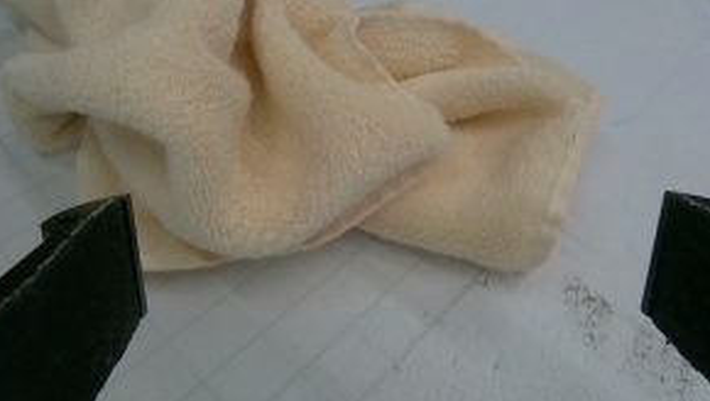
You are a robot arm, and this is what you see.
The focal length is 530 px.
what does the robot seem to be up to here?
it looks like it's getting ready to pick up or handle the cloth in front of it.
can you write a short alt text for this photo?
a crumpled cream towel lies on a white surface with faint grid lines, between two dark gripper jaws.
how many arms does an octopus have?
an octopus has eight arms.
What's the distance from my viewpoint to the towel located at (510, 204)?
About 179mm.
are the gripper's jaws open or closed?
wide open
